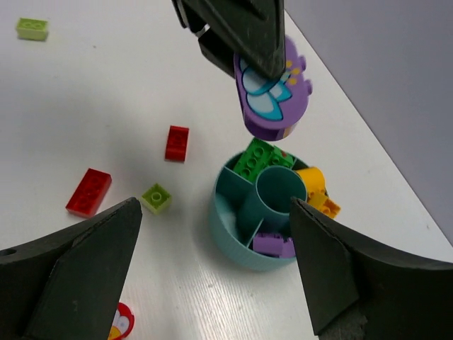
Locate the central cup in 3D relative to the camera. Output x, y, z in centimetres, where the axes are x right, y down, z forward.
(7.1, 0.6, 34.3)
